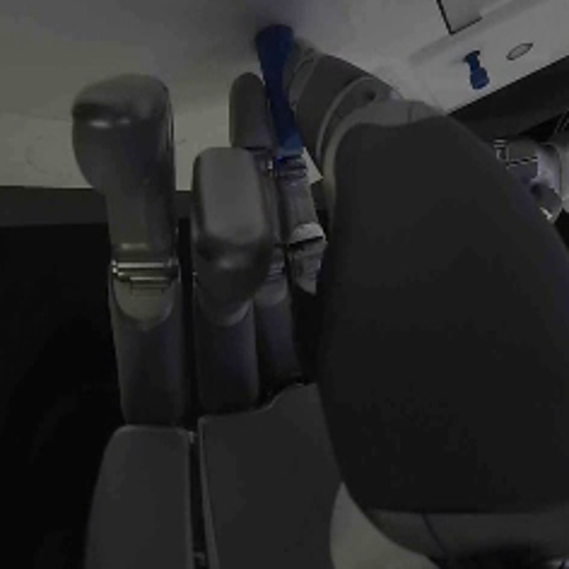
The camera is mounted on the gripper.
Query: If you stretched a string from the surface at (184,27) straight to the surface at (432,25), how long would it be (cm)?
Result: 13.1 centimeters
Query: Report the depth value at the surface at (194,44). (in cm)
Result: 10.8 centimeters
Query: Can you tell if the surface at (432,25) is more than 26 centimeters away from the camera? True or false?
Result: false
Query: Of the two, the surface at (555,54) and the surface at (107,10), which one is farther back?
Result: the surface at (555,54)
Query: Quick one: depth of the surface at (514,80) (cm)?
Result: 23.3 centimeters
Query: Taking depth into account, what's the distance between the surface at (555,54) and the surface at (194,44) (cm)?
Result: 31.0 centimeters
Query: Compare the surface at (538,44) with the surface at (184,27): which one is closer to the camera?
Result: the surface at (184,27)
